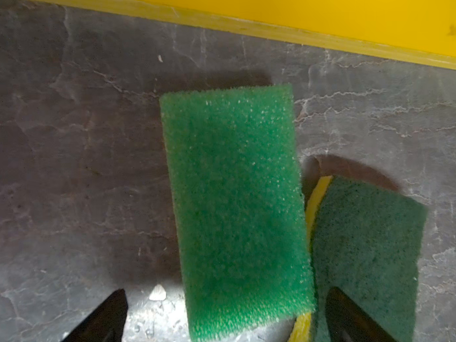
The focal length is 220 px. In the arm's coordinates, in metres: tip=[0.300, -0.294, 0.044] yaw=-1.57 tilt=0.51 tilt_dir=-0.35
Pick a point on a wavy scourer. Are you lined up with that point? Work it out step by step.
Wavy scourer: at (367, 252)
Going straight down, the gripper lands at: (219, 287)
Offset right in the image ≈ 0.080 m
Offset up in the image ≈ 0.012 m
Image right, in the arm's axes = (cos(yaw), sin(yaw)) = (cos(-1.57), sin(-1.57)) = (0.001, -1.000)
Image up, in the arm's axes = (-sin(yaw), cos(yaw)) = (1.000, 0.001)
Move = offset right × image right + offset up × image up = 0.080 × (0.001, -1.000) + 0.012 × (1.000, 0.001) = (0.012, -0.080) m
Target = tip + move = (0.300, -0.294) + (0.012, -0.080) = (0.312, -0.374) m
Distance to move = √(0.012² + (-0.080)²) = 0.081 m
Lined up (within 0.02 m)? 0.081 ≥ 0.02, so no
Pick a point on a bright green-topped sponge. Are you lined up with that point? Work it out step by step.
Bright green-topped sponge: at (238, 211)
Going straight down, the gripper lands at: (219, 287)
Offset right in the image ≈ 0.010 m
Offset up in the image ≈ 0.034 m
Image right, in the arm's axes = (cos(yaw), sin(yaw)) = (cos(-1.57), sin(-1.57)) = (0.001, -1.000)
Image up, in the arm's axes = (-sin(yaw), cos(yaw)) = (1.000, 0.001)
Move = offset right × image right + offset up × image up = 0.010 × (0.001, -1.000) + 0.034 × (1.000, 0.001) = (0.034, -0.010) m
Target = tip + move = (0.300, -0.294) + (0.034, -0.010) = (0.334, -0.304) m
Distance to move = √(0.034² + (-0.010)²) = 0.035 m
Lined up (within 0.02 m)? 0.035 ≥ 0.02, so no
